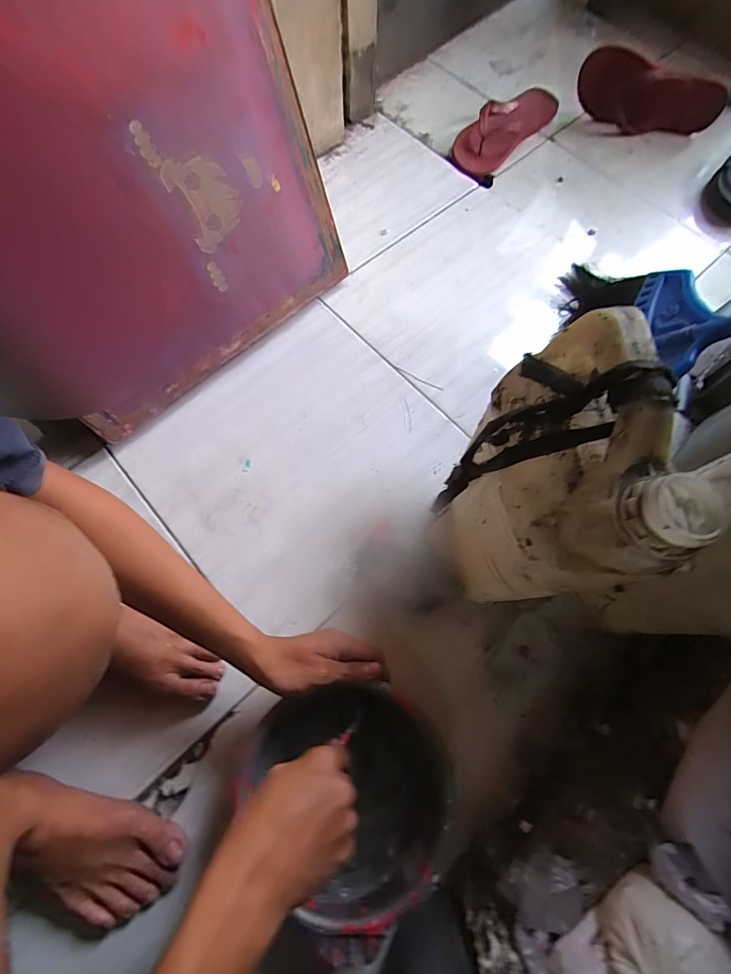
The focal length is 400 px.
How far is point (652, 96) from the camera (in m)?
0.739
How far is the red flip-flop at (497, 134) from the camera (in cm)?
79.0
